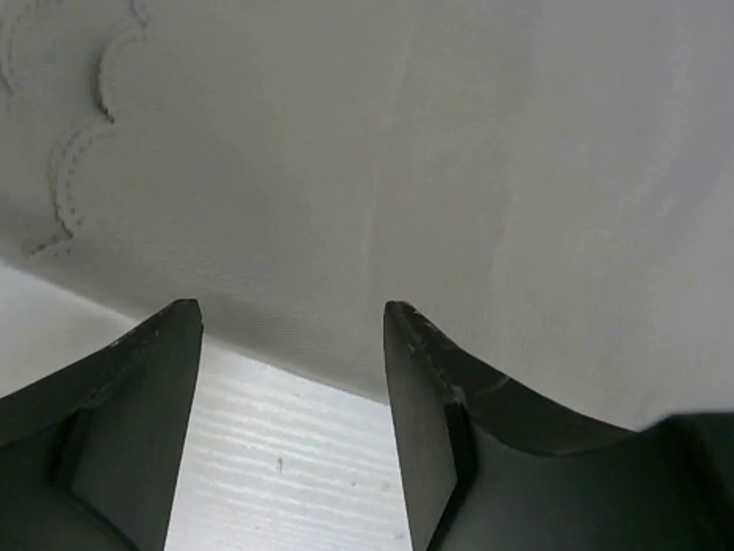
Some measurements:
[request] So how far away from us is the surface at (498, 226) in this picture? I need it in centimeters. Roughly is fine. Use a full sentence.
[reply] The camera depth at the surface at (498, 226) is 25 cm.
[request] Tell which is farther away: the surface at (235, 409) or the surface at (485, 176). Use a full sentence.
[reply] As for the surface at (235, 409) and the surface at (485, 176), the farther away is the surface at (485, 176).
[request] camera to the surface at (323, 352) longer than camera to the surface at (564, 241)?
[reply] no
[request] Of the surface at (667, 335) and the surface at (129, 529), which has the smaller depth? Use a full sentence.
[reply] Checking the surface at (667, 335) against the surface at (129, 529), the one with less depth is the surface at (129, 529).
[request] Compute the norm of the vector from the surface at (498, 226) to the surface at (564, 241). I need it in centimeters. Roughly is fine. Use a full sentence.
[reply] The distance separating the surface at (498, 226) and the surface at (564, 241) is roughly 3 cm.
